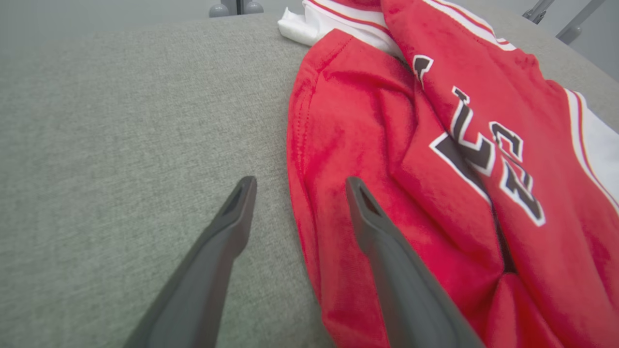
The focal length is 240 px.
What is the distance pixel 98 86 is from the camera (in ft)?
0.456

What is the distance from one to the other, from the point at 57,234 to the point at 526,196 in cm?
20.4

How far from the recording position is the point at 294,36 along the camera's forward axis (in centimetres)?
18.1

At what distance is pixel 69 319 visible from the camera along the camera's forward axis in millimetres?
80

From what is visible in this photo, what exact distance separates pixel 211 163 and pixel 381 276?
0.302 feet

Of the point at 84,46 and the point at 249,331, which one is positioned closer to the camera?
the point at 249,331

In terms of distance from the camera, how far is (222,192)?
111mm

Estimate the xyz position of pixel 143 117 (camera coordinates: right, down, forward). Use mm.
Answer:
(-91, -28, 129)

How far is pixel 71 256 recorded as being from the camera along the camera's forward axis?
0.090 metres

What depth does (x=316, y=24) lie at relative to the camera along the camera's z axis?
179 millimetres

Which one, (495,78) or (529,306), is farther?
(495,78)

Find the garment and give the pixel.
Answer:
(387, 121)

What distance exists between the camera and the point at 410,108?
14.6 centimetres

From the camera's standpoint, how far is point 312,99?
138 millimetres

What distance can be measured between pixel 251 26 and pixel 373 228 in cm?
19.0

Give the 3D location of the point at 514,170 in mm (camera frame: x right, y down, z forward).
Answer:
(102, 1, 115)

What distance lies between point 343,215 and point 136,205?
3.61 inches

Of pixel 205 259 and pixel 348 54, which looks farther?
pixel 348 54
